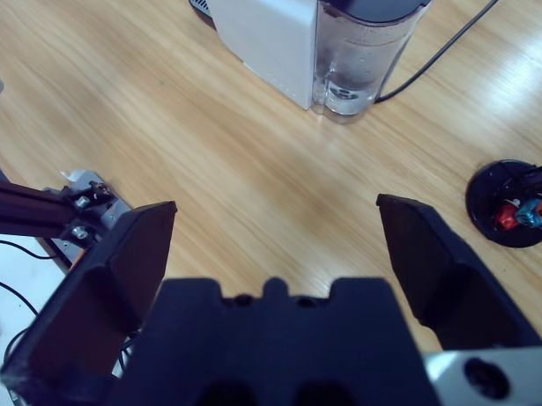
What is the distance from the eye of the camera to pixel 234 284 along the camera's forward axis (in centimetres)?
34.0

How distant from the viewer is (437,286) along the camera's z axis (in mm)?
79

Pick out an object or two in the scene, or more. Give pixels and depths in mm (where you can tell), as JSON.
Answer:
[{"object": "power cable", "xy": [450, 44]}, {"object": "tank", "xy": [364, 46], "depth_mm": 231}]

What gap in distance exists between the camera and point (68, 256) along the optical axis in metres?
0.371

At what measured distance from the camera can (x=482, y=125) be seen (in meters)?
0.345

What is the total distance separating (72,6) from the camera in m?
0.467

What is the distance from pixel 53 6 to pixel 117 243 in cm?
64.2

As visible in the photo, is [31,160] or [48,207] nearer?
[48,207]

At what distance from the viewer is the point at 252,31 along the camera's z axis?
1.030 ft

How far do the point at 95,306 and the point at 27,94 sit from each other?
556mm

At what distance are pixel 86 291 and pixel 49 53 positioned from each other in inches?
22.70

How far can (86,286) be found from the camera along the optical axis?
0.071m

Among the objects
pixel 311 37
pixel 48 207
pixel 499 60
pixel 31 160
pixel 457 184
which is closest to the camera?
pixel 311 37

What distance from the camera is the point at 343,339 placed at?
50 millimetres

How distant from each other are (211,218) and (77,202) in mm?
174

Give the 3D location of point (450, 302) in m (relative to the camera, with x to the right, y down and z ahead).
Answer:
(0.056, 0.031, 0.079)

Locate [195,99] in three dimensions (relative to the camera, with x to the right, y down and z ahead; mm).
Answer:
(-113, -154, 402)

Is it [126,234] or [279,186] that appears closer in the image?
[126,234]
